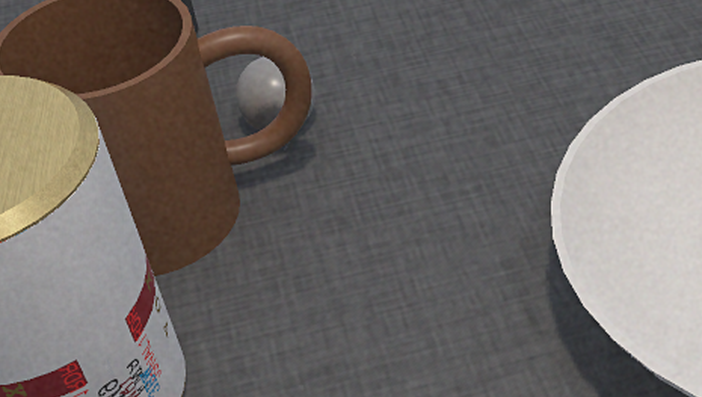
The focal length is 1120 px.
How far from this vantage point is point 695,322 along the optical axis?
0.365 m

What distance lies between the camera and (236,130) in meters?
0.479

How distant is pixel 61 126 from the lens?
31.0cm

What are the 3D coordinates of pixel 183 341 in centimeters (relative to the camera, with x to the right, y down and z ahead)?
(-5.8, 5.0, 39.5)

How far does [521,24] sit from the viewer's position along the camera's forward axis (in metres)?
0.510

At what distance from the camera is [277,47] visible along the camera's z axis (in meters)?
0.405

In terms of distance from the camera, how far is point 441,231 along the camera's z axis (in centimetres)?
41.8

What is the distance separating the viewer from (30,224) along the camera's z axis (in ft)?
0.947

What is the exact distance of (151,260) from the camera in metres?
0.415

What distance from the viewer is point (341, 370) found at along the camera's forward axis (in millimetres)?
376

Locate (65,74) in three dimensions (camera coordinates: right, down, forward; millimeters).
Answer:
(-105, -46, 428)
